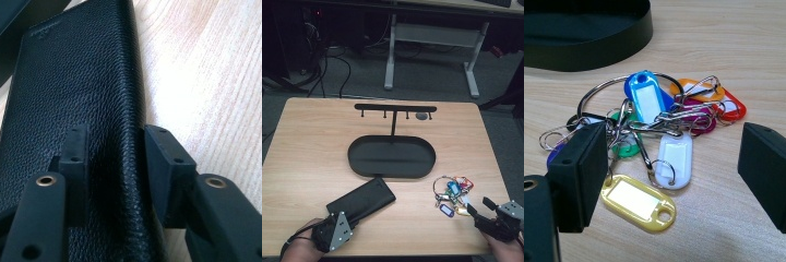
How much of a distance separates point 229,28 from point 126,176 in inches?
4.52

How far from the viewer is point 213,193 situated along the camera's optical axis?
66 millimetres

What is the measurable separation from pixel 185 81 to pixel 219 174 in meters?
0.056

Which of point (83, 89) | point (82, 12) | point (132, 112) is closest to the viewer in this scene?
point (132, 112)

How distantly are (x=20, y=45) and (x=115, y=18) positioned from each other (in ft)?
0.297

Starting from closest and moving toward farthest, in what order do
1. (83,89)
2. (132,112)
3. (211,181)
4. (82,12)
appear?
(211,181) < (132,112) < (83,89) < (82,12)

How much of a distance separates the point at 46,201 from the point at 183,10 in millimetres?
162

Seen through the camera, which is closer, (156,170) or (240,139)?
(156,170)

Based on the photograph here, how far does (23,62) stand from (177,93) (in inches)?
4.54

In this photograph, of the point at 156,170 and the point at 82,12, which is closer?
the point at 156,170

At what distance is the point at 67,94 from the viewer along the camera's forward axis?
133 mm

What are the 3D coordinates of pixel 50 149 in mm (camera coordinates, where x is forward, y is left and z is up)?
(111, 39, -9)

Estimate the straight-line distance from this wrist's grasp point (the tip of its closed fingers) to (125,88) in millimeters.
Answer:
28

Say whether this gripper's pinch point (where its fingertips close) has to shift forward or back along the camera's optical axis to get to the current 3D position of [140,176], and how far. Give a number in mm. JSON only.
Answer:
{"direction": "back", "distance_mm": 23}

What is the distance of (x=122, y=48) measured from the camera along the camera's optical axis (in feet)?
0.448

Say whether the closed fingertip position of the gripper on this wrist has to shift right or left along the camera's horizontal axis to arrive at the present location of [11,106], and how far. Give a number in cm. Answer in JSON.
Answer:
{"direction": "left", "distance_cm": 7.2}

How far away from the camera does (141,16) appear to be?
181mm

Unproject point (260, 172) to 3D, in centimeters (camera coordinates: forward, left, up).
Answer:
(10.7, -5.3, -1.7)

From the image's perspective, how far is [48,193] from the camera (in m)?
0.061

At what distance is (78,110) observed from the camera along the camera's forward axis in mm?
120

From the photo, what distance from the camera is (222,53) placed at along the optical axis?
14.3 cm

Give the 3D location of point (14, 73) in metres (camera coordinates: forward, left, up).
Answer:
(0.167, 0.087, 0.043)

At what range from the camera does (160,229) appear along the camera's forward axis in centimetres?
8.4

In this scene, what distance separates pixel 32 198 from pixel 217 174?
82 millimetres

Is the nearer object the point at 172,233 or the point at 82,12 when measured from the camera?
the point at 172,233

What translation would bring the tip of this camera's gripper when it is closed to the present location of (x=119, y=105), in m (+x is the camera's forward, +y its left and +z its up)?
(-0.004, -0.003, 0.019)

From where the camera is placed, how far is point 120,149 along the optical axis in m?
0.097
